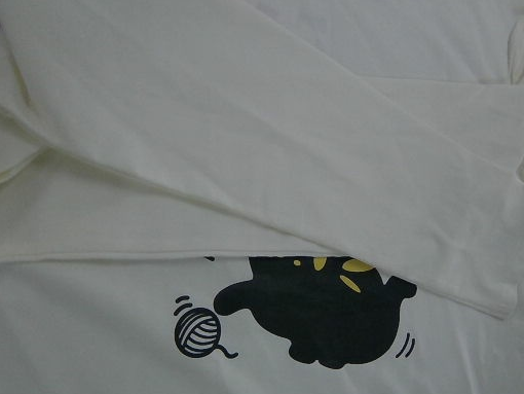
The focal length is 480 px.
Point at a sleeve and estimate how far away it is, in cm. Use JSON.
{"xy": [160, 79], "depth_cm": 30.9}
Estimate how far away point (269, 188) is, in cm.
33.9
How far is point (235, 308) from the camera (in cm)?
32.5
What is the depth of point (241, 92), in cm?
33.4
